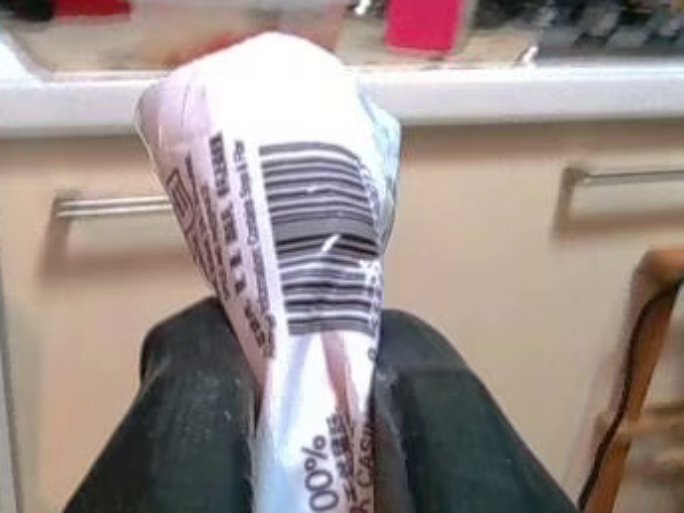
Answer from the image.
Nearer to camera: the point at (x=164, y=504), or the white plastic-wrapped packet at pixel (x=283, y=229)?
The point at (x=164, y=504)

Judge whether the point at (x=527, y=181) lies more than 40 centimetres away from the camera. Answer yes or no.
Yes

